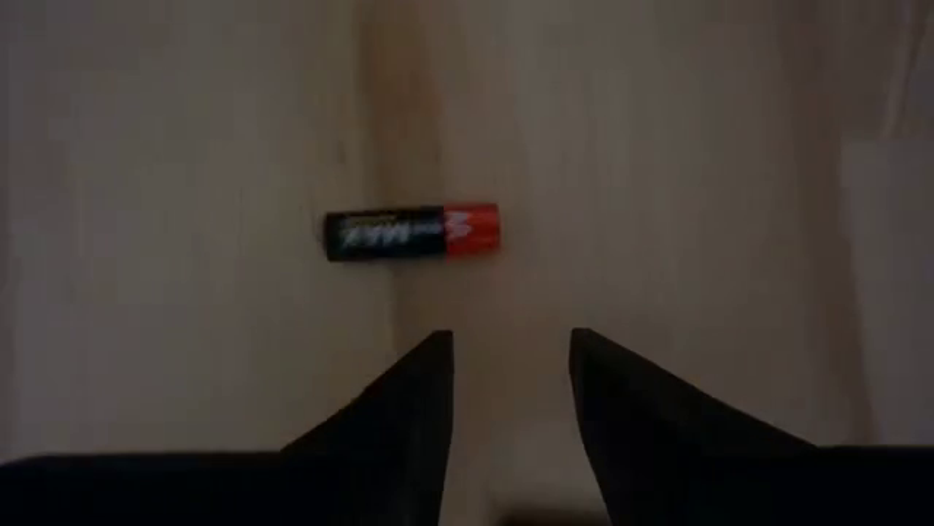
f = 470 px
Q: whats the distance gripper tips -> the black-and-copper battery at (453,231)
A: 43 mm
